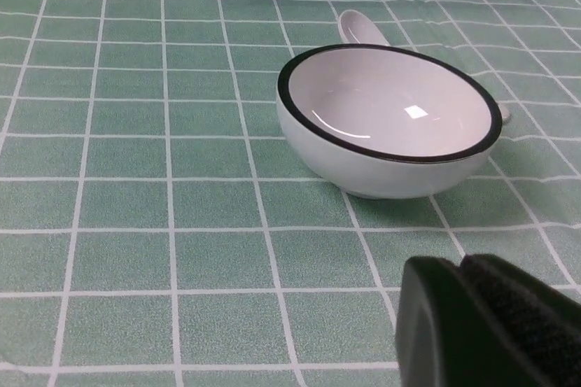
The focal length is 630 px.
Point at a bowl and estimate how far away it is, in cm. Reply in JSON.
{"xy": [393, 122], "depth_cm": 36.1}
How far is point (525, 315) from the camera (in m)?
0.095
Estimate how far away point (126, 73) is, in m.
0.436
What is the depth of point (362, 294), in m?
0.291
